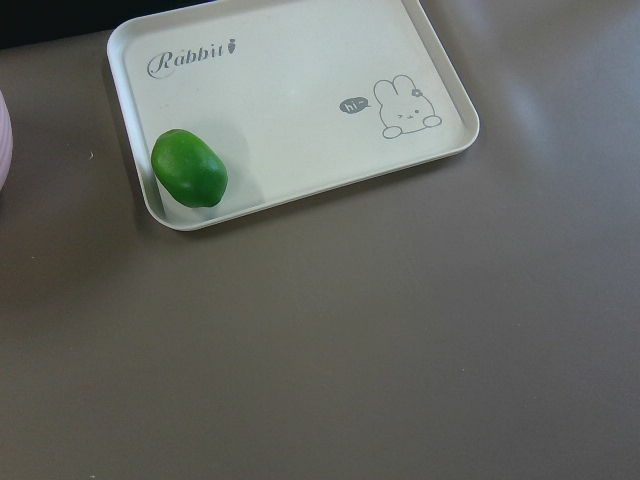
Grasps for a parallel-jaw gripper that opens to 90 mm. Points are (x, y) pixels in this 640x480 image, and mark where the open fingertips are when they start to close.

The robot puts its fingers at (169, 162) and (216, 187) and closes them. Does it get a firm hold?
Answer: No

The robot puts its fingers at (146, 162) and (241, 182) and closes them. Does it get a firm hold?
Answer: Yes

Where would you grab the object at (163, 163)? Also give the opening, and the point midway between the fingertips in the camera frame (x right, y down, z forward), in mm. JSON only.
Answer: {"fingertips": [[159, 204], [222, 151]], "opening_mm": 69, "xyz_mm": [-107, -54, 386]}

